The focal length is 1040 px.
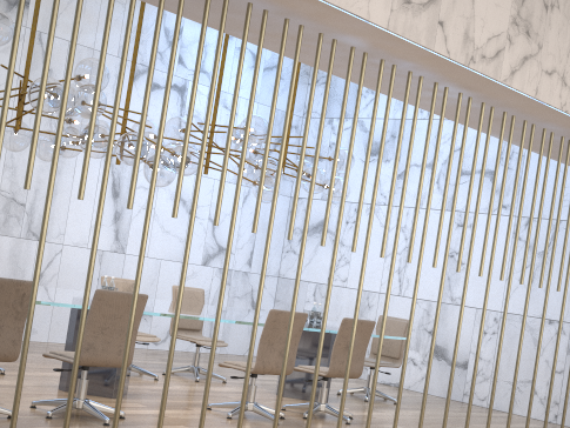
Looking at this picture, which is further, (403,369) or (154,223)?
(154,223)

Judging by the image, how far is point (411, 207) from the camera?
14.6 m

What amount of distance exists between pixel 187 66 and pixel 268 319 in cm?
639

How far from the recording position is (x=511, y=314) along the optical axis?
1324 cm

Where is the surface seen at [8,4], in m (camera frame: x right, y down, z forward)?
(-3.24, -2.46, 12.44)

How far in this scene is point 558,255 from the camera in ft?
42.4

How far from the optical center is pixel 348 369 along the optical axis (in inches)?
208

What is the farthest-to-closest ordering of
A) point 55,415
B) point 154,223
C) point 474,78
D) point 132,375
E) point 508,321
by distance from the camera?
point 154,223 → point 508,321 → point 132,375 → point 55,415 → point 474,78

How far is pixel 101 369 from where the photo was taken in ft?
29.9

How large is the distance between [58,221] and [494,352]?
579 cm

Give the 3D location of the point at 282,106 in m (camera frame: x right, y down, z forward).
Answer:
(-0.03, -1.62, 15.90)

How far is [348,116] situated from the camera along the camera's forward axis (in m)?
15.6

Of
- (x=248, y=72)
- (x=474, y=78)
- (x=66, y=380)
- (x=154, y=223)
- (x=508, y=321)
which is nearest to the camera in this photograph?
(x=474, y=78)

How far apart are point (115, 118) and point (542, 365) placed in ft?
32.2

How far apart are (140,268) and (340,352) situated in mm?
5675

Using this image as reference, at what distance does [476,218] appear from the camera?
603cm

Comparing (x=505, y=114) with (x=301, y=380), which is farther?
(x=301, y=380)

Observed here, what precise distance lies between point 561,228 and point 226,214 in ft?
16.0

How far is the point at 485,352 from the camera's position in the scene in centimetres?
1341

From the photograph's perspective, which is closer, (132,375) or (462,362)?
(132,375)

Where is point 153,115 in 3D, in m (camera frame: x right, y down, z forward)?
(-1.76, -1.31, 14.11)

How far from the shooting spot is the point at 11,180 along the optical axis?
41.4 feet

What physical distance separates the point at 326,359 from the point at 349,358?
5.94 meters
